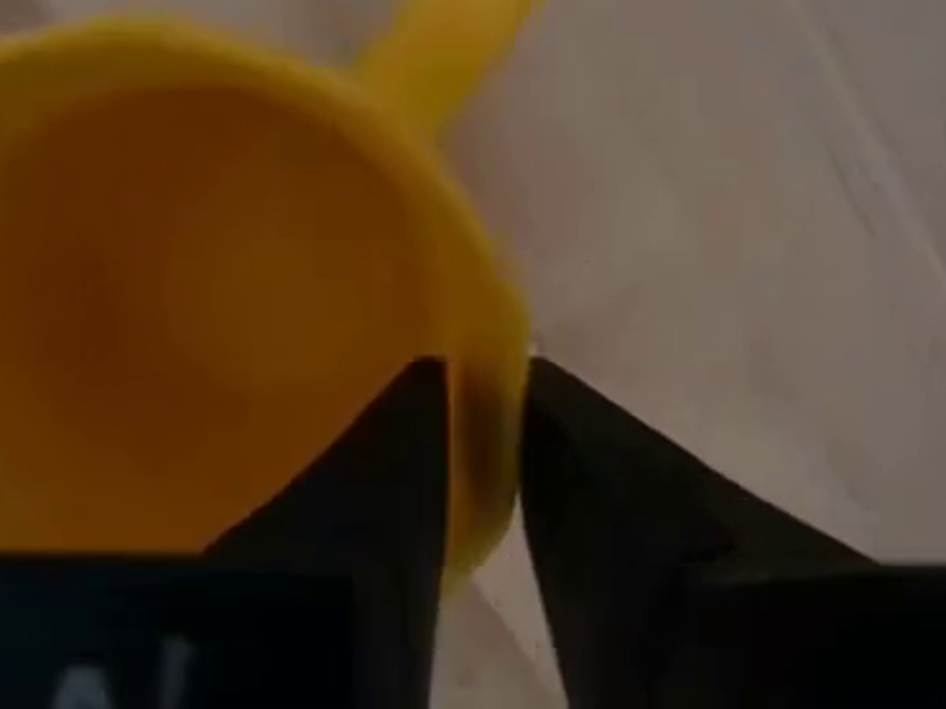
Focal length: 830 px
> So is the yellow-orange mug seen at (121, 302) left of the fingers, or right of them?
To center on the yellow-orange mug seen at (121, 302), the arm must translate left.
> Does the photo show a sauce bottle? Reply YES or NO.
NO
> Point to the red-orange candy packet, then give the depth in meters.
There isn't a red-orange candy packet in this view.
